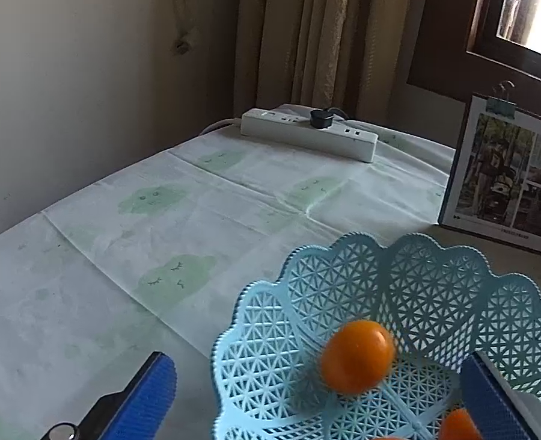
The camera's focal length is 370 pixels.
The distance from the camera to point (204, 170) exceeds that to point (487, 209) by 8 cm.
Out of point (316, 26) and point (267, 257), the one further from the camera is point (316, 26).
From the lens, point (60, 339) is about 20 cm away.
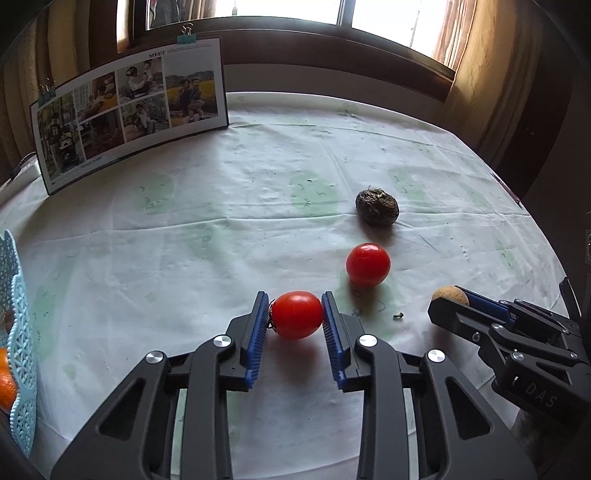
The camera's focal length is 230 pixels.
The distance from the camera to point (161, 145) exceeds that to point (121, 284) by 12 cm.
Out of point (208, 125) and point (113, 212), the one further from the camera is point (208, 125).
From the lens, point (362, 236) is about 18 cm away.
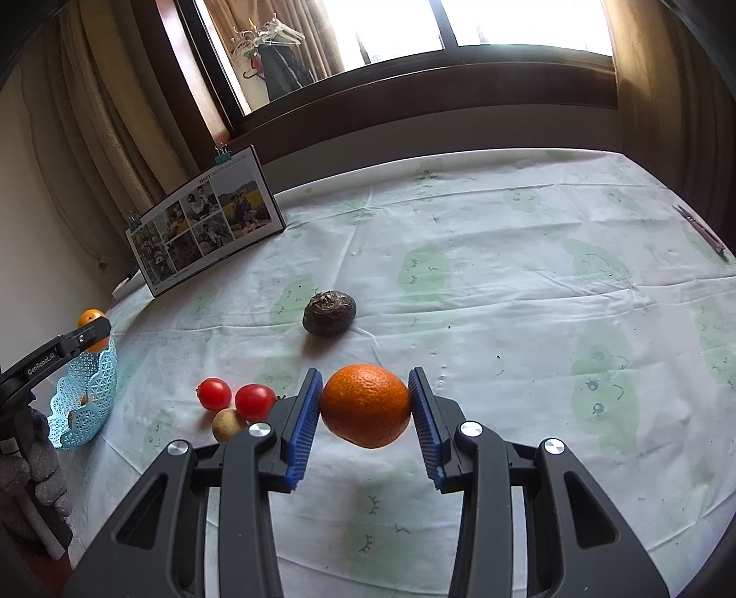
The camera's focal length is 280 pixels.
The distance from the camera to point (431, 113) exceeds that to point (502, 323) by 39 cm.
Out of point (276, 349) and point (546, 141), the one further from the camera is point (546, 141).
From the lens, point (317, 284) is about 27 cm away.
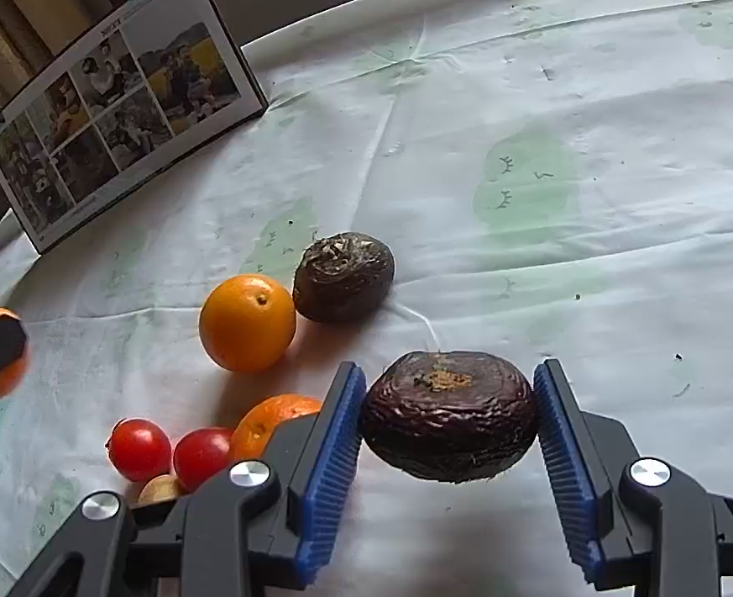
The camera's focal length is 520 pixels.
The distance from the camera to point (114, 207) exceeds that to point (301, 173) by 13 cm.
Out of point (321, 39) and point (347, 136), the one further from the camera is point (321, 39).
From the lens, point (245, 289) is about 19 cm away.
